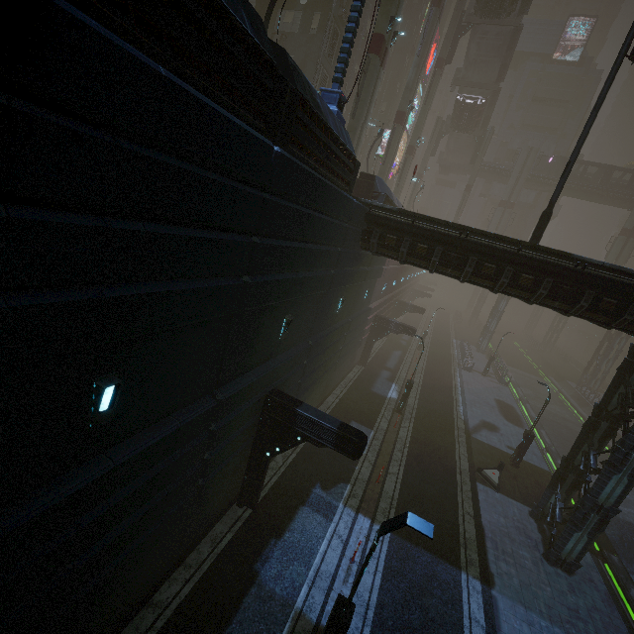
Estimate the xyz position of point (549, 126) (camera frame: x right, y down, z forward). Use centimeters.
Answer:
(4186, -3436, 5712)

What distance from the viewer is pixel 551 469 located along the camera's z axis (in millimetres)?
22969

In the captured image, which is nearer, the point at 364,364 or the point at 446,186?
the point at 364,364

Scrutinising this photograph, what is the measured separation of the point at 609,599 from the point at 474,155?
5039 centimetres

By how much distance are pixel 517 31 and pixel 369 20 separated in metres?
16.5

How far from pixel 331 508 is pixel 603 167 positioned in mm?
61102

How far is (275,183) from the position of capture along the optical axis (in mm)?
6785

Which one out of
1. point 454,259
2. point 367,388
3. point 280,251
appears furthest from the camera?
point 367,388

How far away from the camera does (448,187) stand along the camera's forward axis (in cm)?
6775

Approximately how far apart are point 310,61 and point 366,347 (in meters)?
22.2

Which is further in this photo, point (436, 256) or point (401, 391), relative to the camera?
point (401, 391)

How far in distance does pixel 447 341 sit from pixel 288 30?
40.1 metres

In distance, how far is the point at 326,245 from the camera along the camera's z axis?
11.4 meters

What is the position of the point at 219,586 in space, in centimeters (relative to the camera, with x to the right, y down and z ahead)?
(-289, 798, 938)

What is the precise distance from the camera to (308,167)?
795 centimetres

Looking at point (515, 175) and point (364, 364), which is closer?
point (364, 364)

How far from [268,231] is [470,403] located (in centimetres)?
2648

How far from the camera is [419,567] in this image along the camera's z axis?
11.8 m

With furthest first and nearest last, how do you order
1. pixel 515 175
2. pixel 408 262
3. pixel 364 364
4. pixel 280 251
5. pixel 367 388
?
pixel 515 175 → pixel 364 364 → pixel 367 388 → pixel 408 262 → pixel 280 251

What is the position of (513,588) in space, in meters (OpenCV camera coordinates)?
(7.45, 10.31, 12.02)

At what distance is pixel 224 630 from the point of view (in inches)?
333

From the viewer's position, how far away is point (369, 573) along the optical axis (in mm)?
11031

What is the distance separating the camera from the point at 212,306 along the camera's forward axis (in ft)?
20.8
